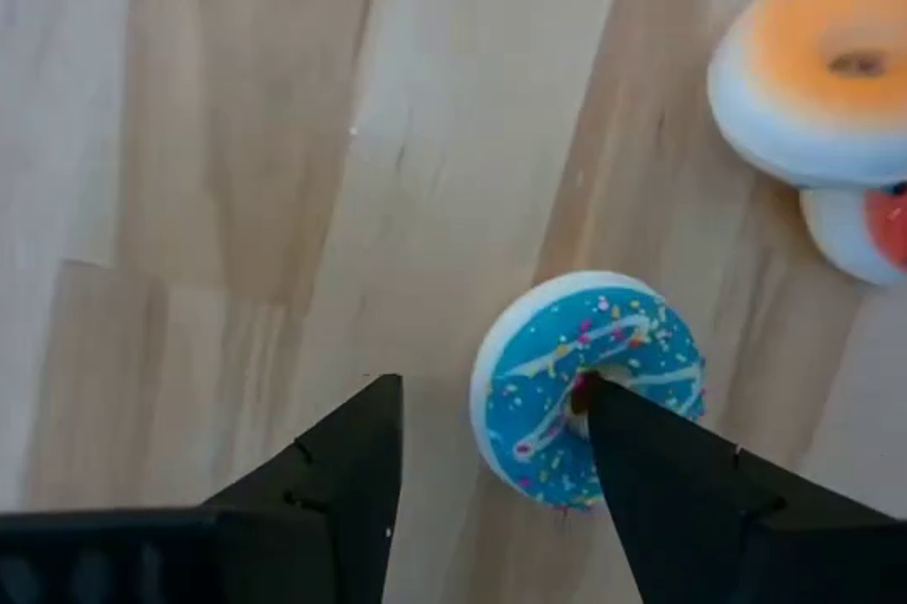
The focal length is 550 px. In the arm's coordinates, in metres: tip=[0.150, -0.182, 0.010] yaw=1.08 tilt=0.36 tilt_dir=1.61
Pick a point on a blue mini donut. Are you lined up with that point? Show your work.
Blue mini donut: at (610, 363)
Going straight down, the gripper lands at: (505, 403)
Offset right in the picture ≈ 0.020 m
Offset up in the picture ≈ 0.009 m
Picture right, in the arm's axes = (cos(yaw), sin(yaw)) = (cos(1.08), sin(1.08)) = (0.471, 0.882)
Picture up, in the arm's axes = (-sin(yaw), cos(yaw)) = (-0.882, 0.471)
Move = offset right · picture right + offset up · picture up = 0.020 · (0.471, 0.882) + 0.009 · (-0.882, 0.471) = (0.001, 0.022) m
Goal = tip + move = (0.150, -0.182) + (0.001, 0.022) = (0.151, -0.160) m
Length of the move = √(0.001² + 0.022²) = 0.022 m
Lined up (within 0.02 m)? 0.022 ≥ 0.02, so no
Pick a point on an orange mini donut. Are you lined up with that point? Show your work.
Orange mini donut: at (854, 76)
Going straight down, the gripper lands at: (505, 403)
Offset right in the picture ≈ 0.061 m
Offset up in the picture ≈ 0.062 m
Picture right, in the arm's axes = (cos(yaw), sin(yaw)) = (cos(1.08), sin(1.08)) = (0.471, 0.882)
Picture up, in the arm's axes = (-sin(yaw), cos(yaw)) = (-0.882, 0.471)
Move = offset right · picture right + offset up · picture up = 0.061 · (0.471, 0.882) + 0.062 · (-0.882, 0.471) = (-0.026, 0.083) m
Goal = tip + move = (0.150, -0.182) + (-0.026, 0.083) = (0.124, -0.099) m
Length of the move = √((-0.026)² + 0.083²) = 0.087 m
Lined up (within 0.02 m)? 0.087 ≥ 0.02, so no
